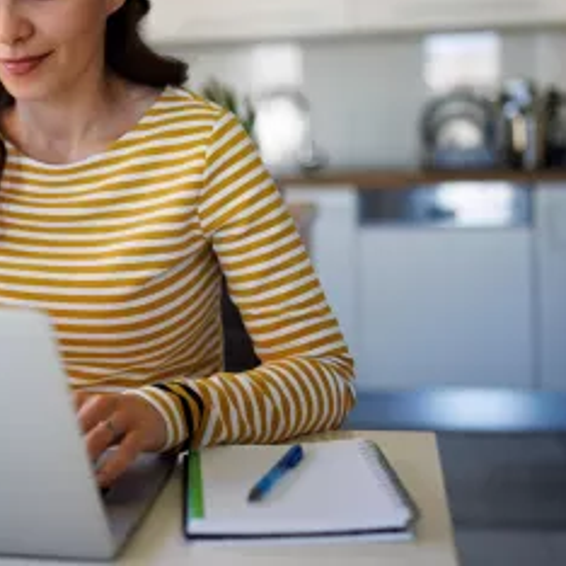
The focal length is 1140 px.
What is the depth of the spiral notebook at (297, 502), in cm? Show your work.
Edge pixels: (183, 501), (407, 492)
Physical size across the line of sight ≈ 15.4 cm
Size in pixels = √((407 − 183)² + (501 − 492)²) = 224 px
Distance from the camera = focal length × physical size / size in pixels = 1140 × 15.4 / 224 = 78.4 cm
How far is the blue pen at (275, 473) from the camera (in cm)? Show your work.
Edge pixels: (248, 501), (302, 447)
Physical size across the line of sight ≈ 5.5 cm
Size in pixels = √((302 − 248)² + (501 − 447)²) = 76 px
Distance from the camera = focal length × physical size / size in pixels = 1140 × 5.5 / 76 = 82.5 cm
